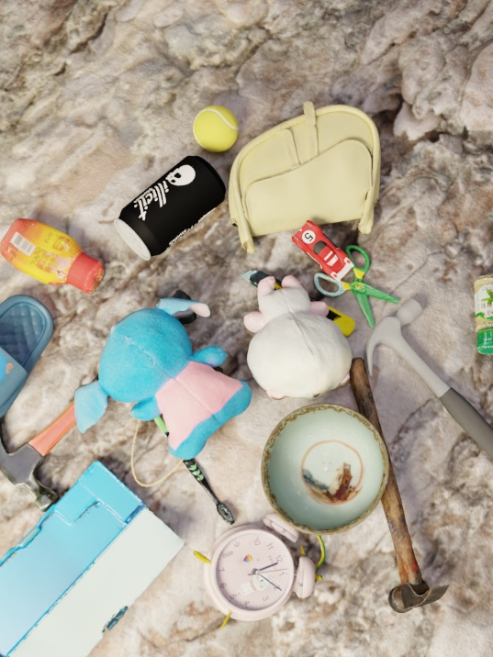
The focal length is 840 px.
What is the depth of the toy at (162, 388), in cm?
105.6
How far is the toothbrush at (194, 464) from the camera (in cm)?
109.4
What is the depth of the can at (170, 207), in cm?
115.7
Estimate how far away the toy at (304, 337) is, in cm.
111.9
